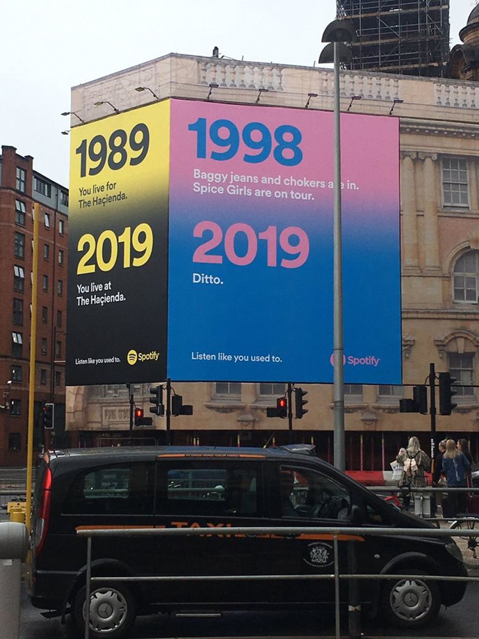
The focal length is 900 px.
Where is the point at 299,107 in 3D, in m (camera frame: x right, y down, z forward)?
(2.36, -8.27, 35.03)

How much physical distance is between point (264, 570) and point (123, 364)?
77.2 ft

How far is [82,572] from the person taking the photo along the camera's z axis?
8117 mm

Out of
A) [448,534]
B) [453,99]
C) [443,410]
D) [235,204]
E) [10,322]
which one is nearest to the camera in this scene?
[448,534]

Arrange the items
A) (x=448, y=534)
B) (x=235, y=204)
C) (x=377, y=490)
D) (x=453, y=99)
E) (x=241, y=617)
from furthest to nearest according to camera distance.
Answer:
(x=453, y=99) > (x=235, y=204) > (x=377, y=490) > (x=241, y=617) > (x=448, y=534)

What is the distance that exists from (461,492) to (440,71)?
45.1 meters

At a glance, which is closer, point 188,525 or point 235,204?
point 188,525

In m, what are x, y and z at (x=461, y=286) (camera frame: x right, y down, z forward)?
(9.16, -1.35, 37.09)

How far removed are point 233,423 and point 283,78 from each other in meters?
13.8

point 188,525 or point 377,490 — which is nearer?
point 188,525

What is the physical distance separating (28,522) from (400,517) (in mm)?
6109

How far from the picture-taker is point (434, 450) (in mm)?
26969

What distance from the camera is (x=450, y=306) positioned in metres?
36.6

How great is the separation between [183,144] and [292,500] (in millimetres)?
23895

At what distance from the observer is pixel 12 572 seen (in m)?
6.54

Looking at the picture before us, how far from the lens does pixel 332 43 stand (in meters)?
17.2

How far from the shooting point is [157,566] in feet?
26.9

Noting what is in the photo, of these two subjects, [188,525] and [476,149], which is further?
[476,149]

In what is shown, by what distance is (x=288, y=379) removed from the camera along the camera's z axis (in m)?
29.9

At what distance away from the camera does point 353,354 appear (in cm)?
3055

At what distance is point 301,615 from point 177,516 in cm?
174

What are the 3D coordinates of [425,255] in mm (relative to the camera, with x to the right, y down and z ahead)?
(7609, -2612, 36688)

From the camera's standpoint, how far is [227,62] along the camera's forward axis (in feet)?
117
